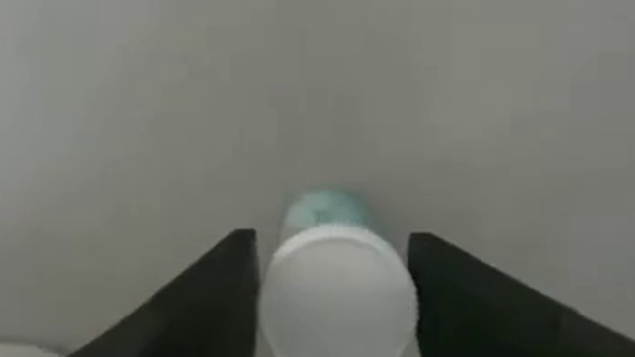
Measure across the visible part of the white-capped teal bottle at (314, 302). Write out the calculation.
Actual size ≈ 2.5 cm
Endpoints: (264, 336), (393, 250)
Apparent size = sqrt((393 - 264)^2 + (336 - 250)^2) = 155 px
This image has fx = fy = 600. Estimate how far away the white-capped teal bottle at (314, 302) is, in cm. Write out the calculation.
Depth = focal length * actual size / apparent size = 600 * 2.5 / 155 = 9.7 cm
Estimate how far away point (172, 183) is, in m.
0.16
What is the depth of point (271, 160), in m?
0.16
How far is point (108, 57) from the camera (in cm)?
16.0
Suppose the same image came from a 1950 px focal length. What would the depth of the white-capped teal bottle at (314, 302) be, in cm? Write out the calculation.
Depth = focal length * actual size / apparent size = 1950 * 2.5 / 155 = 31.5 cm
